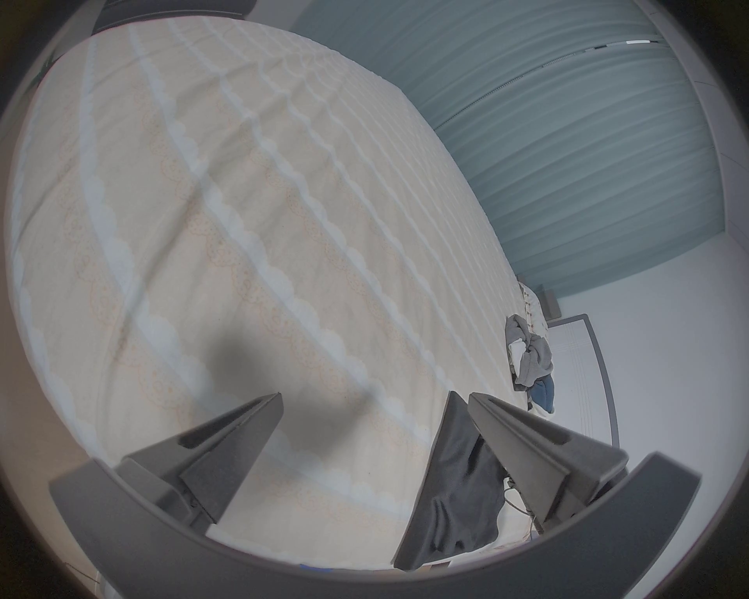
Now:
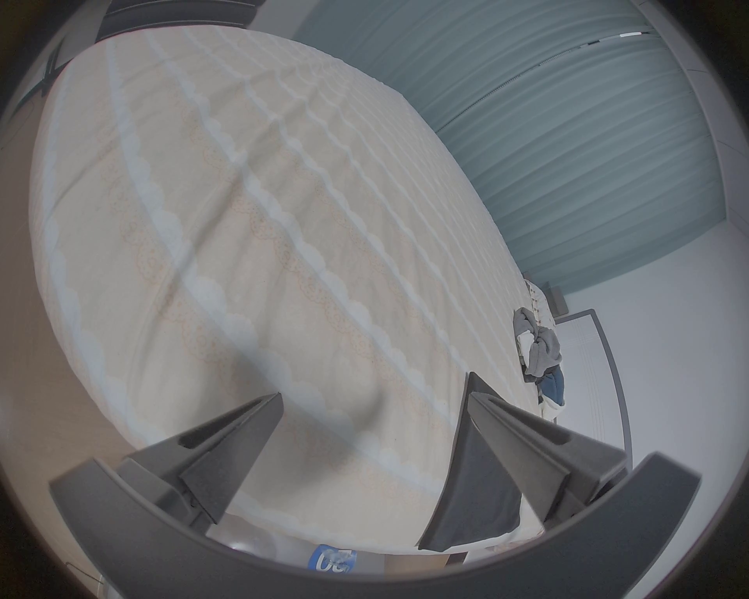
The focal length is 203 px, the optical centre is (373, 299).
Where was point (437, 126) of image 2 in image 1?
[436, 123]
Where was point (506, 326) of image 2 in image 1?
[498, 336]
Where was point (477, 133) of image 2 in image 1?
[476, 132]
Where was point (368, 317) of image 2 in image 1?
[342, 347]
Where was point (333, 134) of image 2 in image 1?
[316, 132]
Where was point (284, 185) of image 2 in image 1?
[250, 196]
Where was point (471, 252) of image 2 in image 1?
[465, 259]
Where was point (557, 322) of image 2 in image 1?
[550, 325]
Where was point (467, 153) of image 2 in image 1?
[466, 151]
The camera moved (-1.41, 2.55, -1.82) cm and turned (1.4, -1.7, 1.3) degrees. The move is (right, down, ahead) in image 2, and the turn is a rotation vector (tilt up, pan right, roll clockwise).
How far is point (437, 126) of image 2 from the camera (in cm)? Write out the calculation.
Same point in image 1: (436, 123)
Lens distortion: too large to triangulate
Estimated depth ≈ 109.5 cm
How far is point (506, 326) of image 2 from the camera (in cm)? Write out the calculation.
Same point in image 1: (498, 336)
Lens distortion: too large to triangulate
Estimated depth ≈ 47.2 cm
